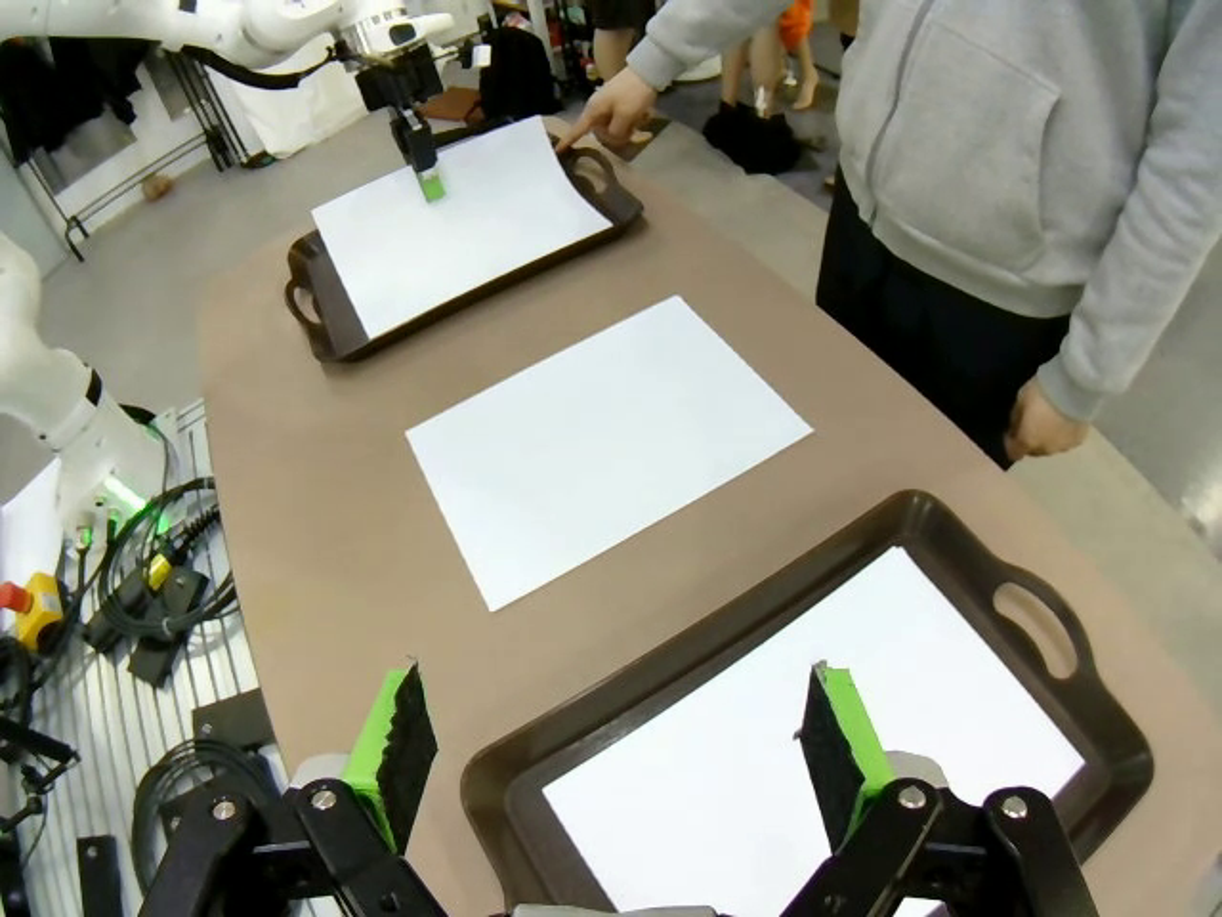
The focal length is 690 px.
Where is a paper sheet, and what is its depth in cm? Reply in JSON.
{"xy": [617, 430], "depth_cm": 57.9}
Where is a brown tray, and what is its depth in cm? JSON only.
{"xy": [537, 860], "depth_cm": 38.7}
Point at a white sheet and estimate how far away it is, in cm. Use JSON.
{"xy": [694, 812], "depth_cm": 39.3}
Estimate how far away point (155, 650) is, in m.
0.66
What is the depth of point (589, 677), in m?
0.46
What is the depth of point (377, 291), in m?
0.74
